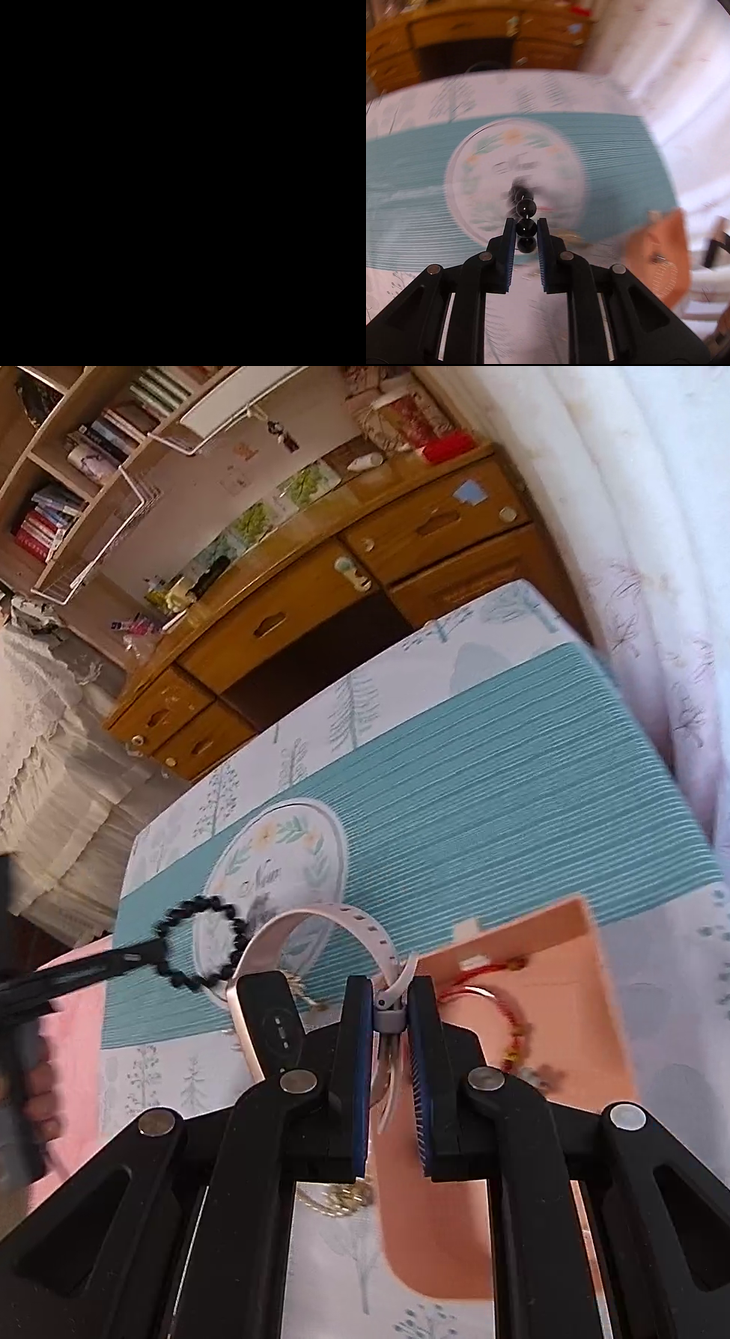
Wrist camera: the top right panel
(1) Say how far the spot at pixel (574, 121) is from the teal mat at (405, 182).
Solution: 300 millimetres
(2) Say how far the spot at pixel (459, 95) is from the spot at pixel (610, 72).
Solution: 596 millimetres
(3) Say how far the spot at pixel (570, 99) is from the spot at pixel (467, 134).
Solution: 213 millimetres
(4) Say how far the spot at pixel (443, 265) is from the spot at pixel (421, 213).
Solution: 76 millimetres
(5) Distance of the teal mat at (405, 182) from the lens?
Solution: 186 millimetres
